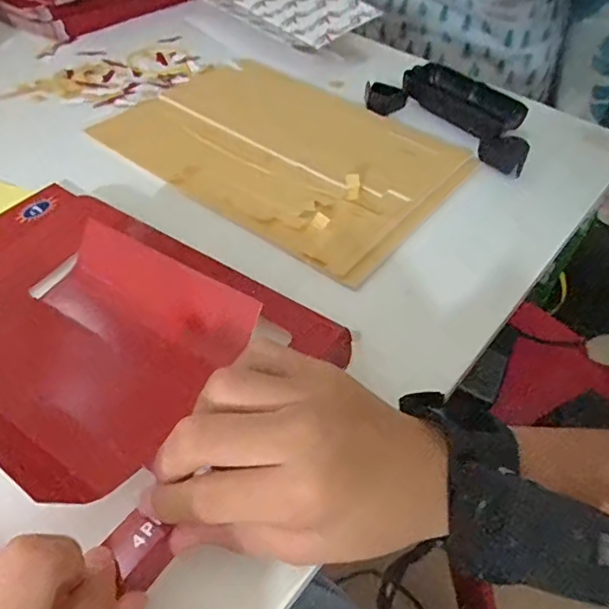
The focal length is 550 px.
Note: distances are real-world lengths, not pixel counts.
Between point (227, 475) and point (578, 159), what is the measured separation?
0.439 meters

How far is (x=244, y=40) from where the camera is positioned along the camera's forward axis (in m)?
0.535

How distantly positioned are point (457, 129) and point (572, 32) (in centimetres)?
93.6

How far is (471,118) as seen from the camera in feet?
1.580

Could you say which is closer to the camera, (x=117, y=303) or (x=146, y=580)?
(x=146, y=580)

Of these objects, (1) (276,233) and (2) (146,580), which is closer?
(2) (146,580)

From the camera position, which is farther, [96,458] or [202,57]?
[202,57]

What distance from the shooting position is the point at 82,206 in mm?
357

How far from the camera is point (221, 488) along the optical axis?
7.45 inches

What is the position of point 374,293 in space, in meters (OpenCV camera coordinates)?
(0.043, -0.007, 0.334)

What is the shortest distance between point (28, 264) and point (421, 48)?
1.227 m

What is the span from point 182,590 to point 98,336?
129 mm

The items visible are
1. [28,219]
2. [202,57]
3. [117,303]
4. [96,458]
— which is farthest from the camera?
[202,57]

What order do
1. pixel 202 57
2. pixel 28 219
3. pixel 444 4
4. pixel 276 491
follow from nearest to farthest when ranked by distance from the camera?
1. pixel 276 491
2. pixel 28 219
3. pixel 202 57
4. pixel 444 4

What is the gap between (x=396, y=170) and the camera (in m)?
0.417

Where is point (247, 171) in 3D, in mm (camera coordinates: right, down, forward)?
(-42, -99, 406)

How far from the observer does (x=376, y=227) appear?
374 mm

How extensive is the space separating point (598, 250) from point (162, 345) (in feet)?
3.541

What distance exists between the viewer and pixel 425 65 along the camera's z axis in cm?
50.1

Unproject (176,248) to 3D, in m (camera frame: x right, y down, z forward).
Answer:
(-0.077, -0.034, 0.328)

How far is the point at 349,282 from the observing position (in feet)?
1.110

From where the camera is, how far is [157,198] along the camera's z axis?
387 millimetres

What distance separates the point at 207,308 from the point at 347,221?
0.138 metres
